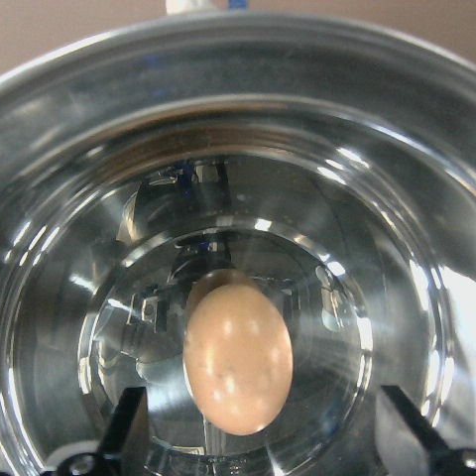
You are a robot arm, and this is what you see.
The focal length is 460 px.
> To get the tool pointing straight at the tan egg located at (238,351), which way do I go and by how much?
Left 0.8cm, up 2.3cm
